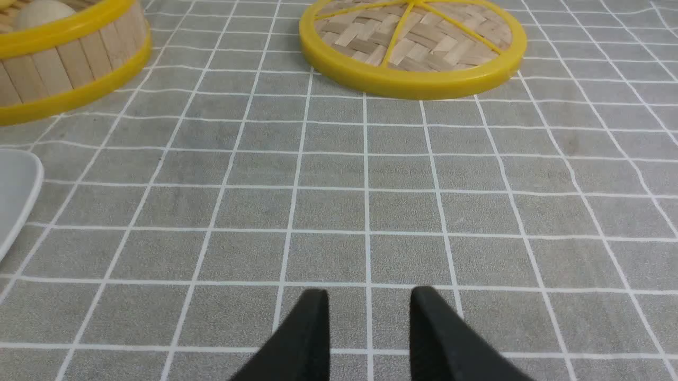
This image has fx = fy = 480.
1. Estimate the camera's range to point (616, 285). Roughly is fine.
around 27 centimetres
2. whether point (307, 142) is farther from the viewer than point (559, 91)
no
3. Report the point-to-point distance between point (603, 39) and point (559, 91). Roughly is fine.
around 13 centimetres
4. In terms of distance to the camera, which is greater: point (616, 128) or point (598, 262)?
point (616, 128)
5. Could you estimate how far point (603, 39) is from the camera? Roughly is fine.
around 50 centimetres
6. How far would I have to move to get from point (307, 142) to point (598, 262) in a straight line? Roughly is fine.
around 21 centimetres
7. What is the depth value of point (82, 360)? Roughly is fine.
around 23 centimetres
